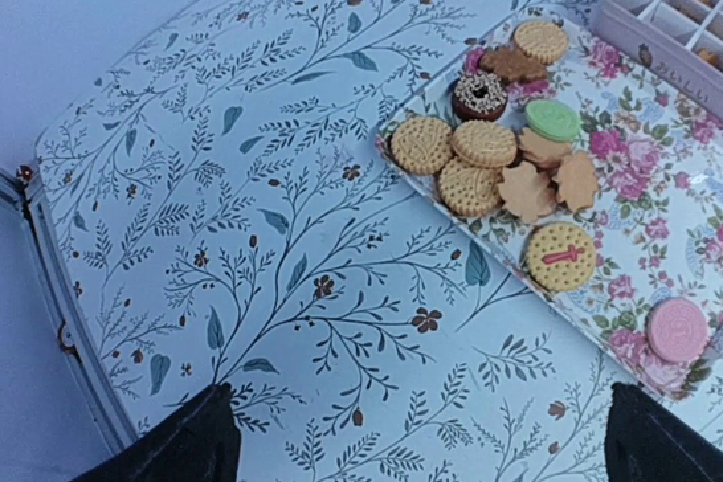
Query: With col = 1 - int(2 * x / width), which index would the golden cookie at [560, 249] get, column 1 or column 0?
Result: column 0
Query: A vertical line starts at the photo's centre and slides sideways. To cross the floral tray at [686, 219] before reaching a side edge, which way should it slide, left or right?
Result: right
